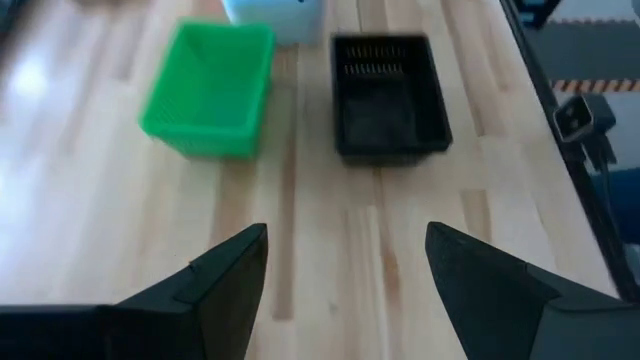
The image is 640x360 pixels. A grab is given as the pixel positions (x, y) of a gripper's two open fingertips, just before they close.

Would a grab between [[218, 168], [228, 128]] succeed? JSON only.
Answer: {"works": true}

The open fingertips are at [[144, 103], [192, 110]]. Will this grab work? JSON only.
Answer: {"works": true}

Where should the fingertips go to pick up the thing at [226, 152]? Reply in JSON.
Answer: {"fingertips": [[243, 88], [289, 94]]}

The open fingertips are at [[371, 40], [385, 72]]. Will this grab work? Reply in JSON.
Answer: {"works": true}

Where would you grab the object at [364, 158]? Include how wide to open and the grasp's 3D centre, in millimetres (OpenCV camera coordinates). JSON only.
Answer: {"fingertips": [[314, 93], [351, 89]], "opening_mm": 44, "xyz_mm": [13, -107, 382]}

